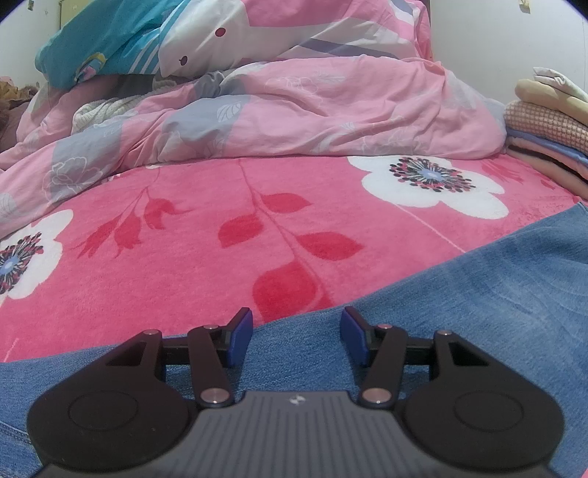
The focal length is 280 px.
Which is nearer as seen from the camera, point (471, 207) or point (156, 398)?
point (156, 398)

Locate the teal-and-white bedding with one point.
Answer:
[110, 32]

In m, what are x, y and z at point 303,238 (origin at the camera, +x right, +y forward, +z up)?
(0.006, 0.237, 0.011)

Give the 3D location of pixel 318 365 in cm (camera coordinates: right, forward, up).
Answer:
(1.0, 12.0, -5.3)

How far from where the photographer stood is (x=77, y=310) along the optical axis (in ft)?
0.545

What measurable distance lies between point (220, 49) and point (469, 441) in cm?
62.4

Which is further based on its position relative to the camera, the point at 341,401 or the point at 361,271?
the point at 361,271

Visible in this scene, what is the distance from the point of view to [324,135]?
0.393 metres

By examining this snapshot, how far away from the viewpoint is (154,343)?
77mm

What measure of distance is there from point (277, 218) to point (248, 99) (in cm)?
30.4

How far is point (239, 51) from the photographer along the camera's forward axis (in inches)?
17.53

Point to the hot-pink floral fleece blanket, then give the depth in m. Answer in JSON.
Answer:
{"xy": [183, 265], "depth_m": 0.212}

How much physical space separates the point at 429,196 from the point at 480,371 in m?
0.284

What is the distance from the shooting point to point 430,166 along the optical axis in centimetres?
39.0

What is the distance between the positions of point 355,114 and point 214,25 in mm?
339

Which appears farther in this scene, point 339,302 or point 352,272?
point 352,272

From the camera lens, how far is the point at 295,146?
0.390m

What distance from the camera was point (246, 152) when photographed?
1.311 feet

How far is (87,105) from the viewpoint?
0.414 metres
